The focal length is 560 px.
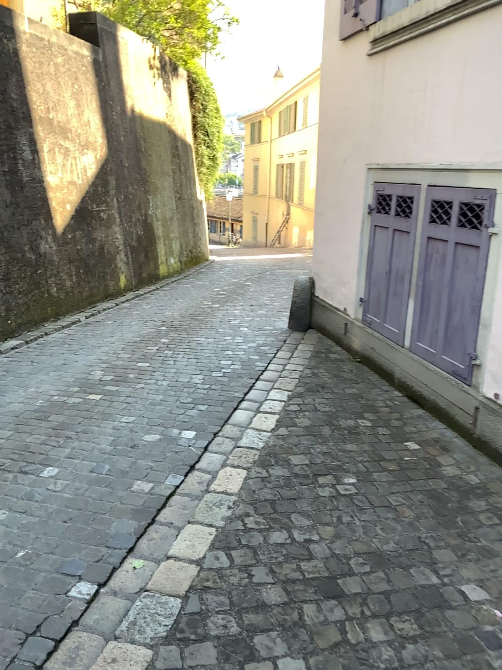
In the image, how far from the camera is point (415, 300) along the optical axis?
3865 mm

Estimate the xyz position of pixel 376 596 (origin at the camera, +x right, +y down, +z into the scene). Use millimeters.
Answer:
(450, 952, 2014)

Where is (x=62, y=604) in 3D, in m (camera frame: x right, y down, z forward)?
(-0.65, 0.93, 1.91)

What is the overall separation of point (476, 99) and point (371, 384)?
6.62 feet

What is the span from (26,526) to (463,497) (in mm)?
2023

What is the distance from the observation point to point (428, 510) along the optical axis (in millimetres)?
2598

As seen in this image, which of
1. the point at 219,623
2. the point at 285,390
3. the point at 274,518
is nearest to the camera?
the point at 219,623

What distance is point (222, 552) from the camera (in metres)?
2.15

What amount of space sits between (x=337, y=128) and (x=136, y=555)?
3.87 m

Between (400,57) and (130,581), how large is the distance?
3675 mm

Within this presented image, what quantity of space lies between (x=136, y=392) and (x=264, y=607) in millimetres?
2250

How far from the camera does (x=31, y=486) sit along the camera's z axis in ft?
8.62

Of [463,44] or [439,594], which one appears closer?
[439,594]

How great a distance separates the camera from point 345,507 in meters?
2.54

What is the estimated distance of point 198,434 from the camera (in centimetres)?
325

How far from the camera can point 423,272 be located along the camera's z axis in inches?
148

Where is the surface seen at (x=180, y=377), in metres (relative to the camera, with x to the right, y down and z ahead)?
(-0.55, 0.34, 4.27)

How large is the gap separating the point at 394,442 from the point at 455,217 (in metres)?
1.42

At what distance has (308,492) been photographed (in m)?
2.63

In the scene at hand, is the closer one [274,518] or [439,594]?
[439,594]

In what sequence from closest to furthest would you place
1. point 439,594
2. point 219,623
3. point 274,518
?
point 219,623 < point 439,594 < point 274,518

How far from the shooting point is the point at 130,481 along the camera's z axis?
8.88 ft
